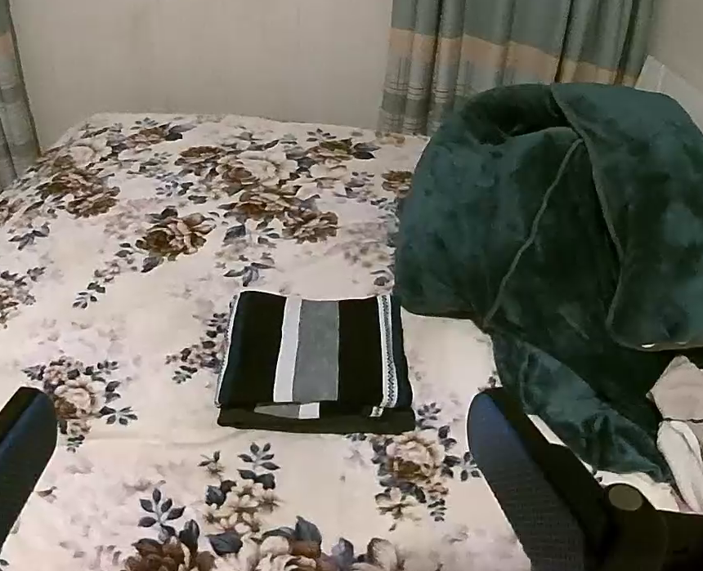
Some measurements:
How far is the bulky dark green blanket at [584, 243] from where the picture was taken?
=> The depth is 0.799 m.
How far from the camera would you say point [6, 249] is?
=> Roughly 0.851 m.
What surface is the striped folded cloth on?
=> A bed with a floral cover
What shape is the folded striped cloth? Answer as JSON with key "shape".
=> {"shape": "rectangular"}
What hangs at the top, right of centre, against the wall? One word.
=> Curtain
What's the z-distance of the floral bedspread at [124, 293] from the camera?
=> I'd estimate 0.814 m.
